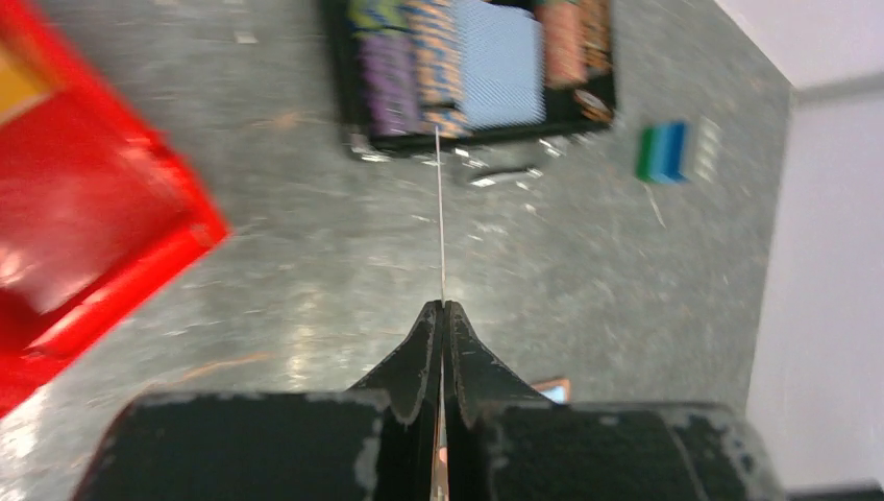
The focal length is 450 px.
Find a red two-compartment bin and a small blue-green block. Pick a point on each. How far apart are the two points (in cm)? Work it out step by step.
Red two-compartment bin: at (95, 240), depth: about 26.0 cm
Small blue-green block: at (667, 151), depth: about 52.0 cm
Gap in the image plane: about 47.1 cm
Depth gap = 52.0 - 26.0 = 26.0 cm
Straight-line distance = sqrt(gap in the image plane^2 + depth gap^2) = sqrt(47.1^2 + 26.0^2) = 53.8 cm
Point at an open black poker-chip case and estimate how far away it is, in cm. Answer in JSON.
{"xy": [469, 73], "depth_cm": 36.9}
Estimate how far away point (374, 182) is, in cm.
35.9
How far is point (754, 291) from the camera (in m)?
0.759
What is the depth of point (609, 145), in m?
0.519
